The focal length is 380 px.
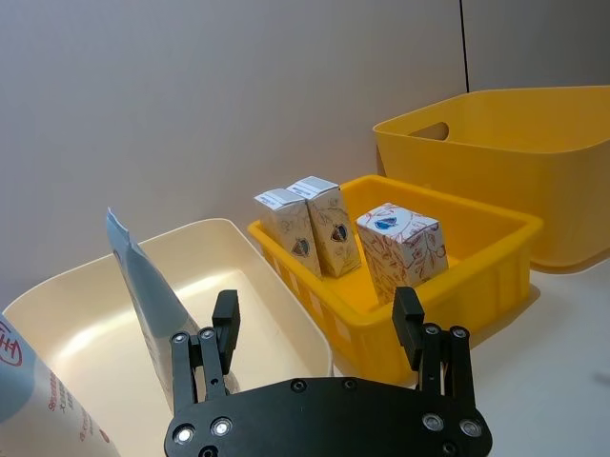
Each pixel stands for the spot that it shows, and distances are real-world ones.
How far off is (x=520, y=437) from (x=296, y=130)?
39.2cm

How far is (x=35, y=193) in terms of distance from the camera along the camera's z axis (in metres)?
0.396

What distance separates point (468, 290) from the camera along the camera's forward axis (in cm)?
27.0

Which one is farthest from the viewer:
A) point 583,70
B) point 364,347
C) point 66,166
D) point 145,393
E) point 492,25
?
point 583,70

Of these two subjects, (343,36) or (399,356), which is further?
(343,36)

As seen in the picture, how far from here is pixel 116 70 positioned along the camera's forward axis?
15.38 inches

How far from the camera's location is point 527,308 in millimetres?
307

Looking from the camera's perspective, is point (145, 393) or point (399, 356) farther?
point (145, 393)

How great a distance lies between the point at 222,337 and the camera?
16.0cm

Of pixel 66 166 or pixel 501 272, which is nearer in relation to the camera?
pixel 501 272

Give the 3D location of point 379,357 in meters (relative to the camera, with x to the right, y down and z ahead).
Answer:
(0.051, 0.087, 0.254)

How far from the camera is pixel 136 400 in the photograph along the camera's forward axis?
330 millimetres

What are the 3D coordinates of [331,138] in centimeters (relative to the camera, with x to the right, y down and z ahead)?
(3.7, -12.4, 50.9)

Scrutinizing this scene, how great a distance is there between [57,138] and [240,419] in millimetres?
394

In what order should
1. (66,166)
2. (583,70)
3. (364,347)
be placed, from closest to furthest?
(364,347), (66,166), (583,70)

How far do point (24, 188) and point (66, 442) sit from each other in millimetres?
295

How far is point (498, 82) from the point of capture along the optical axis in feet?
1.937

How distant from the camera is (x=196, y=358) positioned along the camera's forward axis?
0.505 feet

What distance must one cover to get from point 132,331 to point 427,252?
0.344 metres

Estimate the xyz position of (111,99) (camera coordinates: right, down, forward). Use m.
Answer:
(-0.206, -0.140, 0.397)

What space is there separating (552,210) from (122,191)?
0.432 meters

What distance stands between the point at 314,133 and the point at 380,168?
0.392ft

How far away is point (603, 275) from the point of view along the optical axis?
1.044 ft
